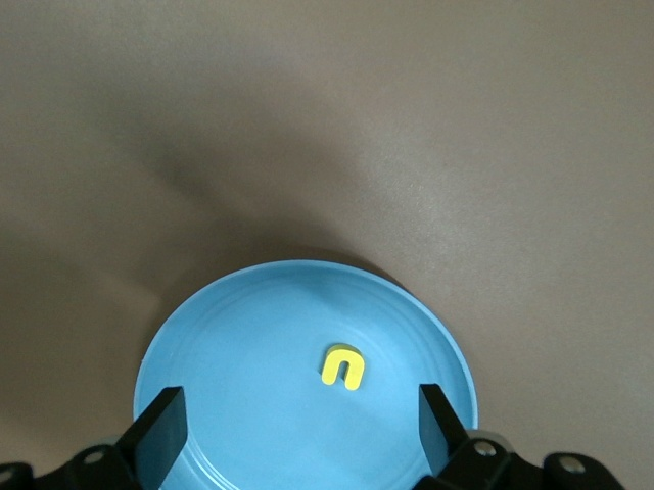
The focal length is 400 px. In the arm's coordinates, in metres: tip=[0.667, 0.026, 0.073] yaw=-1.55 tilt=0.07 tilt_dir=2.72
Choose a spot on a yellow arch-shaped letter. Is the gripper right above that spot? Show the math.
Yellow arch-shaped letter: pixel (341, 352)
Spot straight below the gripper: (313, 326)
Error right in the image: about 0.016 m
Error up in the image: about -0.015 m
Image right, in the arm's axes = (cos(yaw), sin(yaw)) = (cos(-1.55), sin(-1.55)) = (0.021, -1.000)
Image up, in the arm's axes = (-sin(yaw), cos(yaw)) = (1.000, 0.021)
Move = error right * image right + error up * image up = 0.016 * (0.021, -1.000) + (-0.015) * (1.000, 0.021) = (-0.015, -0.016) m
Goal = tip + move = (0.667, 0.026) + (-0.015, -0.016) = (0.652, 0.010) m
Length of the move = sqrt((-0.015)^2 + (-0.016)^2) = 0.022 m
Lined up (within 0.02 m)? 0.022 >= 0.02, so no
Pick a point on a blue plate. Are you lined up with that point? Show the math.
Blue plate: pixel (246, 344)
Spot straight below the gripper: (313, 326)
Error right in the image: about -0.040 m
Error up in the image: about -0.011 m
Image right, in the arm's axes = (cos(yaw), sin(yaw)) = (cos(-1.55), sin(-1.55)) = (0.021, -1.000)
Image up, in the arm's axes = (-sin(yaw), cos(yaw)) = (1.000, 0.021)
Move = error right * image right + error up * image up = -0.040 * (0.021, -1.000) + (-0.011) * (1.000, 0.021) = (-0.012, 0.040) m
Goal = tip + move = (0.667, 0.026) + (-0.012, 0.040) = (0.655, 0.066) m
Length of the move = sqrt((-0.012)^2 + 0.040^2) = 0.042 m
Lined up (within 0.02 m)? 0.042 >= 0.02, so no
